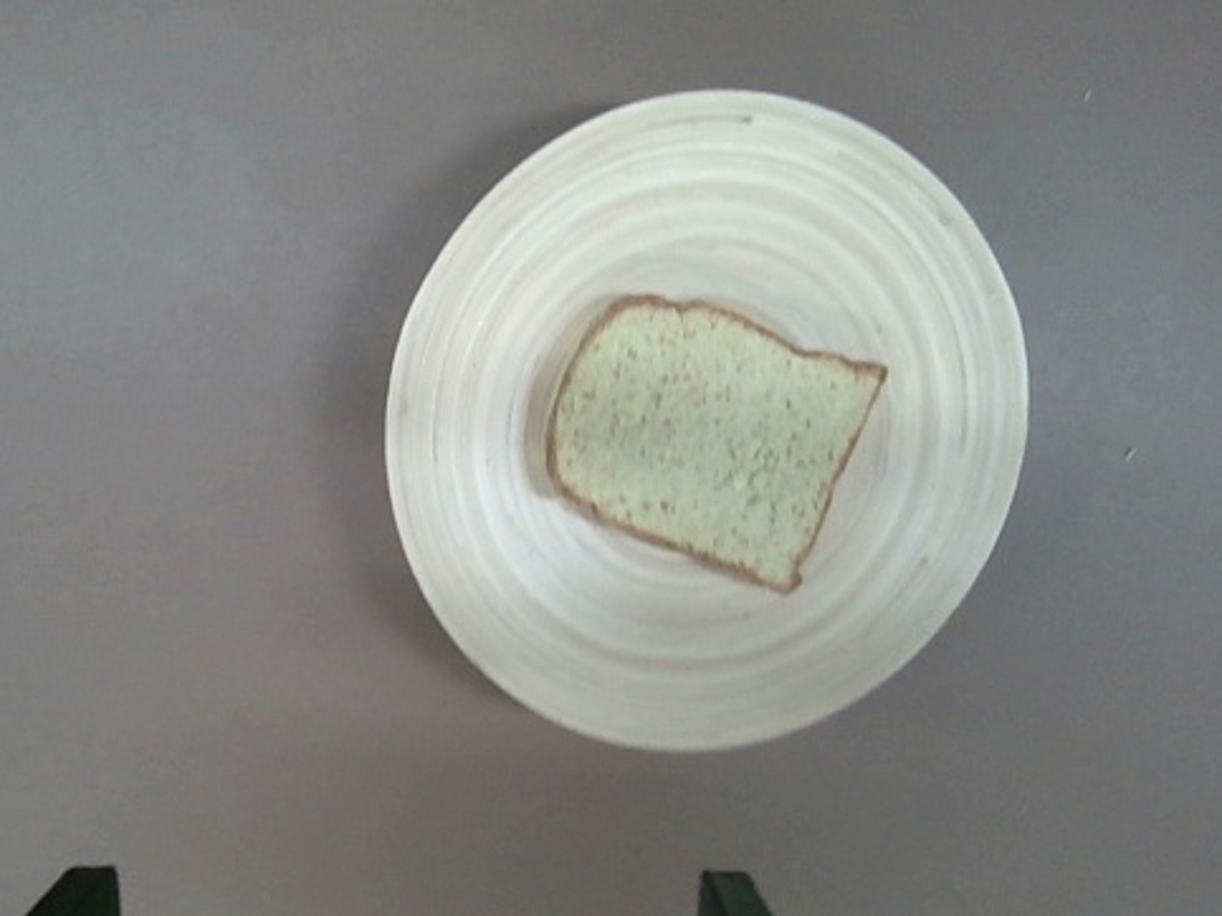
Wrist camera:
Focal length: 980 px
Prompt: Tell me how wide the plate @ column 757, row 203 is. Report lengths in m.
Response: Approximately 0.300 m

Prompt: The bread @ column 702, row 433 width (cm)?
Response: Approximately 14.2 cm

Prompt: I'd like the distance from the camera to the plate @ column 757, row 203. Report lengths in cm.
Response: Approximately 44.5 cm

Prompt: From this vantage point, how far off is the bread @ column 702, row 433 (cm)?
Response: Approximately 46.1 cm

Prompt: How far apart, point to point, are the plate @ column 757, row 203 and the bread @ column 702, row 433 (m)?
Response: Approximately 0.107 m

